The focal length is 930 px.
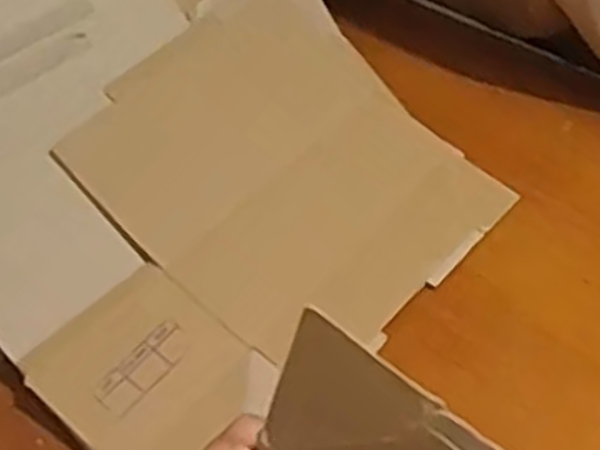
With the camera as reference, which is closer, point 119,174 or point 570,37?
point 119,174

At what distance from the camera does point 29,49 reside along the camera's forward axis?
2.567 feet

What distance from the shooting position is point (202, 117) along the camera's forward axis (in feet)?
2.688

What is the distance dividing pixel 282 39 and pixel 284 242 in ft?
0.672

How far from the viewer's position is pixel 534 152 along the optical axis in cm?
86.3

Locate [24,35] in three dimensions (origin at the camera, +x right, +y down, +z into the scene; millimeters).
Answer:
(-228, -158, 782)

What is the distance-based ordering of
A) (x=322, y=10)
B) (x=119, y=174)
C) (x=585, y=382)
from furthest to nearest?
(x=322, y=10) → (x=119, y=174) → (x=585, y=382)

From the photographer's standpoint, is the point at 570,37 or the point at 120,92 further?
the point at 570,37

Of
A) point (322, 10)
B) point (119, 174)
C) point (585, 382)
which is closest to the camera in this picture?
point (585, 382)

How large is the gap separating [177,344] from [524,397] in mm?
269

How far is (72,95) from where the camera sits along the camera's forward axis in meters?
0.785

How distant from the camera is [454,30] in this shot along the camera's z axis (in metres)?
1.077

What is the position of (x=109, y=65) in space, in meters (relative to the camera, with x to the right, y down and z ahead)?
(-0.162, -0.137, 0.800)

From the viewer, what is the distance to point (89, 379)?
71.5 centimetres

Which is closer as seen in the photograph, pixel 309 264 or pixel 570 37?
pixel 309 264

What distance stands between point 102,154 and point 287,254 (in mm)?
175

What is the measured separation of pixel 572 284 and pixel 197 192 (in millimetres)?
323

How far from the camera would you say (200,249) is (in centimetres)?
77.9

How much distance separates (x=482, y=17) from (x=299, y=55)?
234mm

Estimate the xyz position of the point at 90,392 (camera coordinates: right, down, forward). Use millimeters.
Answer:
(-152, 122, 713)

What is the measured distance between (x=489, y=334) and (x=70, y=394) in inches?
12.70

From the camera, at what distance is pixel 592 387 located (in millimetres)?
705

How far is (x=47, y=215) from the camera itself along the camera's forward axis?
76.5cm
